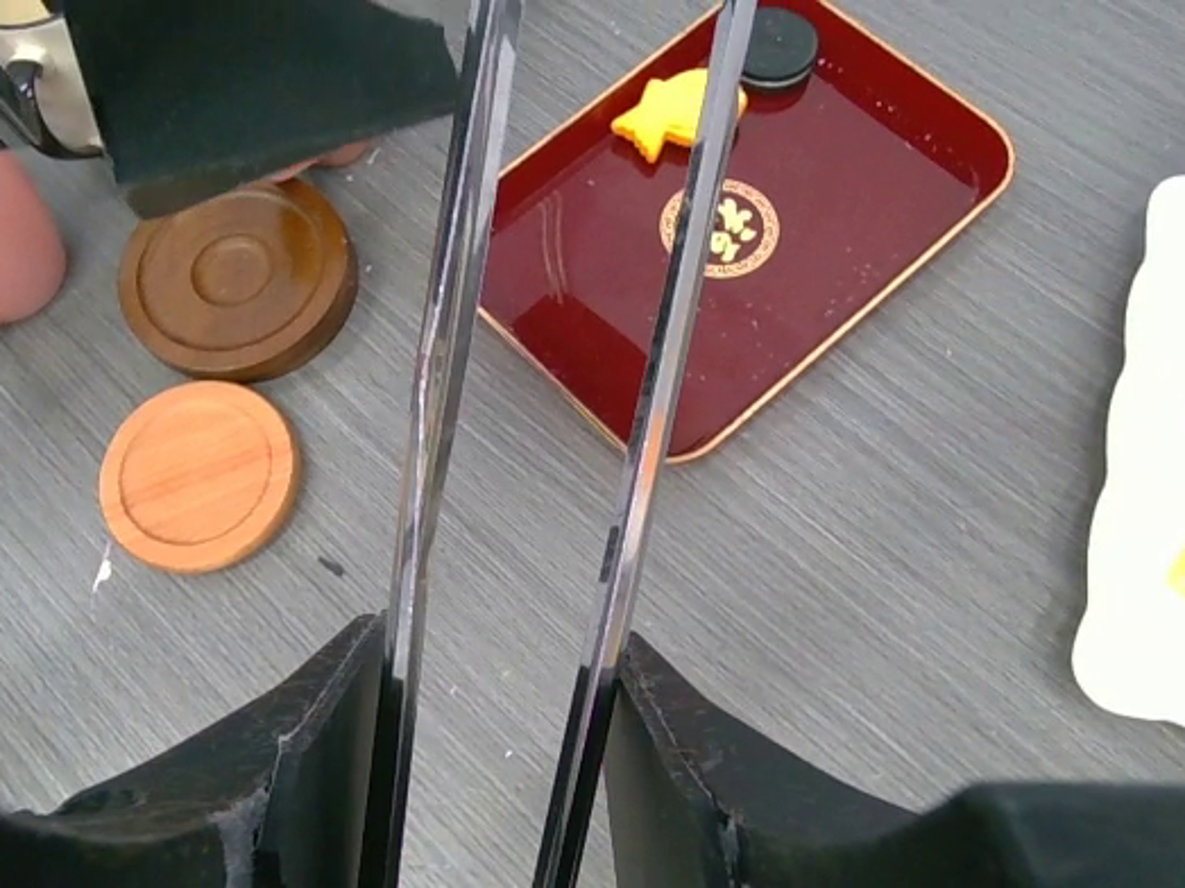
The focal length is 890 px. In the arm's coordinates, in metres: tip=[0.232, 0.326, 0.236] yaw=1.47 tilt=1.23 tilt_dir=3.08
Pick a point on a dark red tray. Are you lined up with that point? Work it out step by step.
Dark red tray: at (866, 168)
Where the gripper would land if lowered straight down: (555, 775)
Error right in the image: about 0.152 m
Error up in the image: about 0.283 m
Image right, in the arm's axes = (cos(yaw), sin(yaw)) = (cos(1.47), sin(1.47)) = (0.101, 0.995)
Image up, in the arm's axes = (-sin(yaw), cos(yaw)) = (-0.995, 0.101)
Move = error right * image right + error up * image up = 0.152 * (0.101, 0.995) + 0.283 * (-0.995, 0.101) = (-0.266, 0.180) m
Goal = tip + move = (0.232, 0.326) + (-0.266, 0.180) = (-0.034, 0.506) m
Length of the move = sqrt((-0.266)^2 + 0.180^2) = 0.321 m
Lined up (within 0.02 m)? 0.321 >= 0.02, so no
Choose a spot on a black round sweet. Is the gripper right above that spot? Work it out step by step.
Black round sweet: at (782, 39)
Where the gripper would land if lowered straight down: (555, 775)
Error right in the image: about 0.116 m
Error up in the image: about 0.350 m
Image right, in the arm's axes = (cos(yaw), sin(yaw)) = (cos(1.47), sin(1.47)) = (0.101, 0.995)
Image up, in the arm's axes = (-sin(yaw), cos(yaw)) = (-0.995, 0.101)
Move = error right * image right + error up * image up = 0.116 * (0.101, 0.995) + 0.350 * (-0.995, 0.101) = (-0.337, 0.151) m
Goal = tip + move = (0.232, 0.326) + (-0.337, 0.151) = (-0.105, 0.477) m
Length of the move = sqrt((-0.337)^2 + 0.151^2) = 0.369 m
Lined up (within 0.02 m)? 0.369 >= 0.02, so no
